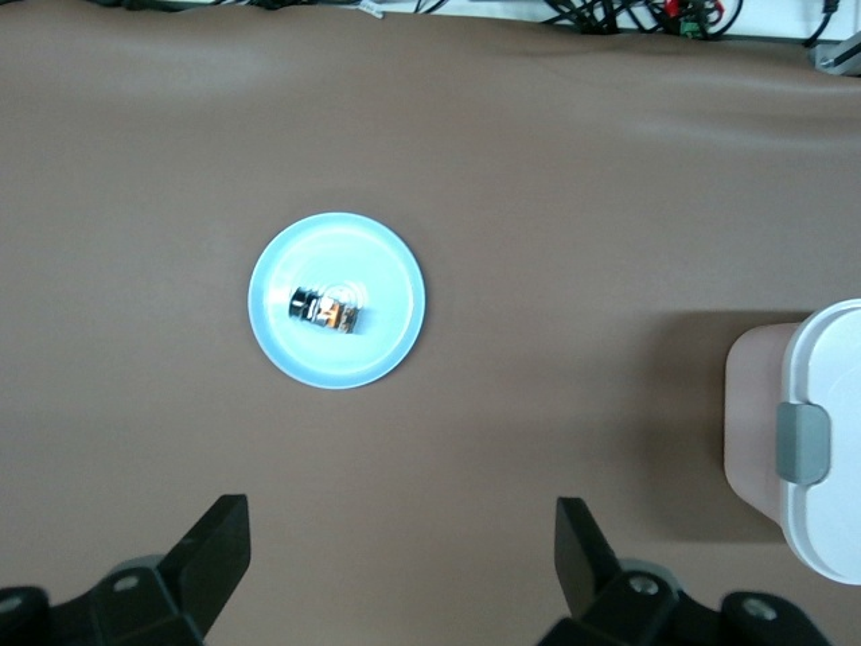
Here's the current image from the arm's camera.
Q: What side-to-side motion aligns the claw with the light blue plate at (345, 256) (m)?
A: 0.087 to the left
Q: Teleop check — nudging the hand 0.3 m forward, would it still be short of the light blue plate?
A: yes
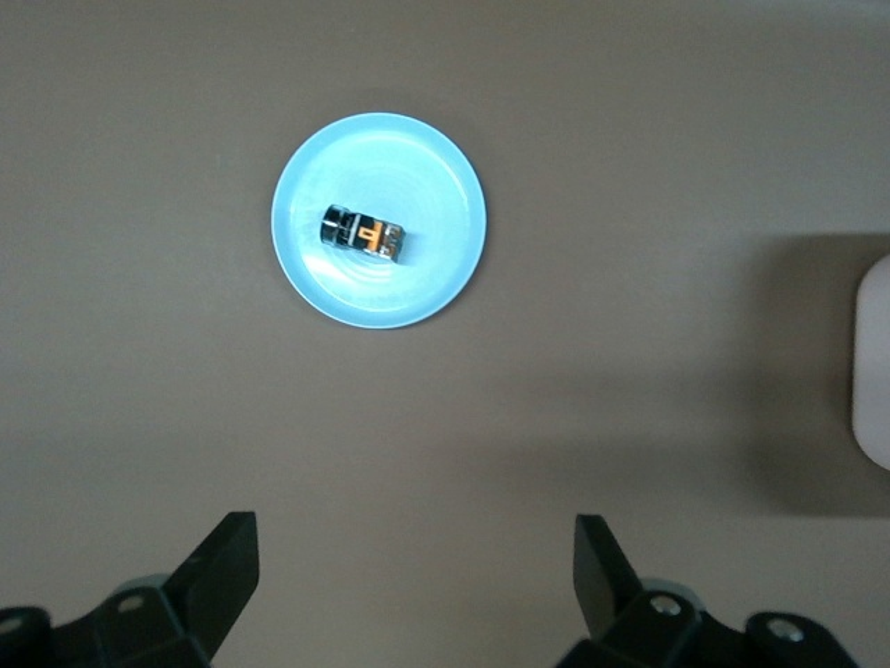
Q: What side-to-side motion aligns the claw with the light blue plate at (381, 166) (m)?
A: 0.050 to the left
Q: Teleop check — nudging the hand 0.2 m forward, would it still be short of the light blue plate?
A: yes
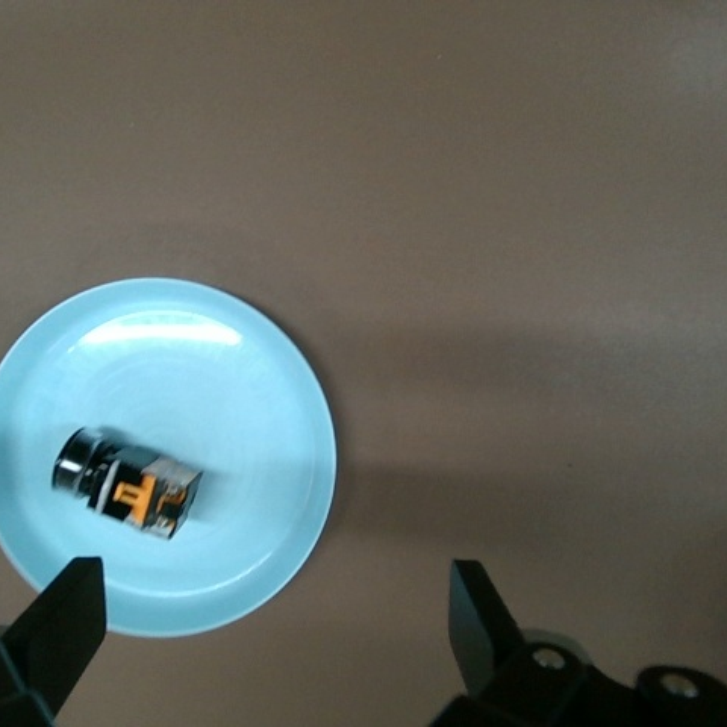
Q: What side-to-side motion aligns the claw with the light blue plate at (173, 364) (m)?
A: 0.064 to the left
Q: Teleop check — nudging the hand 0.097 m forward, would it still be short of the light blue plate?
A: yes
